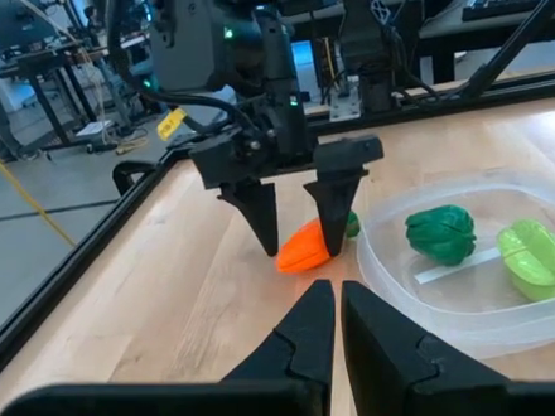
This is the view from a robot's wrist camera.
Counting pixel columns from the left edge, does the toy carrot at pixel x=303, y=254 sit in a higher-numbered column than the dark green toy pepper at pixel x=440, y=235?
a: yes
b: no
b
In the camera view, does sliding the toy carrot away from the dark green toy pepper at pixel x=440, y=235 mean moving it right or left?
a: right
b: left
b
